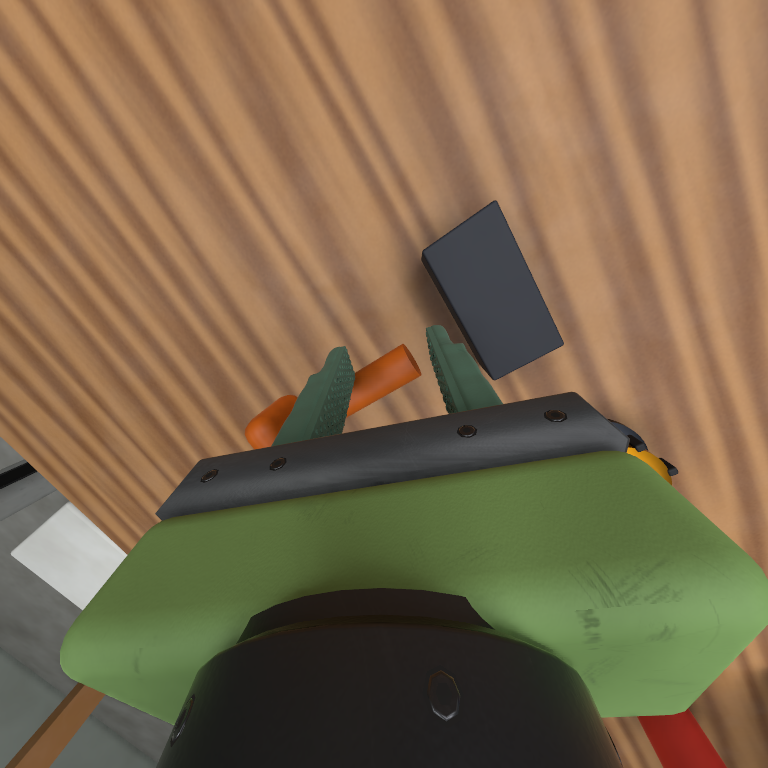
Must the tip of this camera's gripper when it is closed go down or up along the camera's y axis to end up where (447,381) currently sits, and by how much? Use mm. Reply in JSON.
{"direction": "down", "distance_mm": 20}

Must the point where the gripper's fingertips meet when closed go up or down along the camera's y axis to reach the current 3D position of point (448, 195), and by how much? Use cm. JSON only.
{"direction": "up", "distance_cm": 14.3}

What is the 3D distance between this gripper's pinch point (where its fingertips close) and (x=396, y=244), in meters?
0.131

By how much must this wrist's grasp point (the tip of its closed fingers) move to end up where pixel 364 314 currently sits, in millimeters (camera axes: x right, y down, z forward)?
(-23, -50, 95)

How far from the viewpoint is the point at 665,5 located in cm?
19.0

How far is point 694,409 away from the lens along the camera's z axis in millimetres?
273

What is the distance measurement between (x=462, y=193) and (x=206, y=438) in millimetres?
394

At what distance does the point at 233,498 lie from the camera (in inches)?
2.63

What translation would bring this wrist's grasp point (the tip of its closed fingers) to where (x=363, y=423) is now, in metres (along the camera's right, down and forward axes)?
(-0.027, 0.067, 0.135)

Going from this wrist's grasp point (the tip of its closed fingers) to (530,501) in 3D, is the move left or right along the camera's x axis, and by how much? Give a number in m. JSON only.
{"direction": "right", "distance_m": 0.022}

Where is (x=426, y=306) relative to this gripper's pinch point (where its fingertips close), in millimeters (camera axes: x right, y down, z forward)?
(39, -55, 86)

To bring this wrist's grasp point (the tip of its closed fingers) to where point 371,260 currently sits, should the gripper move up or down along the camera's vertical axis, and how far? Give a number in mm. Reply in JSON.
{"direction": "up", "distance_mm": 97}

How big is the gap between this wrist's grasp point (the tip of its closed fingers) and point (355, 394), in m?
0.037

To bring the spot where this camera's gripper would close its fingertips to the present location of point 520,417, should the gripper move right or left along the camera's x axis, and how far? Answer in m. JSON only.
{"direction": "right", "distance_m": 0.030}

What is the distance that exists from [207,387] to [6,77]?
320 mm

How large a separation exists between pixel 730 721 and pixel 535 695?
782 millimetres

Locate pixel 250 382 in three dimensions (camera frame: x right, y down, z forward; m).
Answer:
(-0.155, -0.002, 0.319)

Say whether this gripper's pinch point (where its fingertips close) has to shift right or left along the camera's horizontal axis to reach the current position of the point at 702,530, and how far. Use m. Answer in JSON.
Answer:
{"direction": "right", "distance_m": 0.041}

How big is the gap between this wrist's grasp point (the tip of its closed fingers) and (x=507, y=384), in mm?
162

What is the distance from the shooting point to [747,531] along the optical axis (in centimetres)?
30.8
